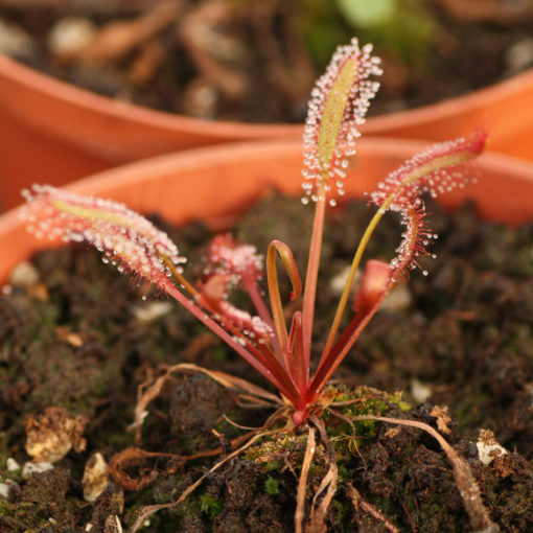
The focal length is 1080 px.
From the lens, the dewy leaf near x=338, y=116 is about 8 inches away.
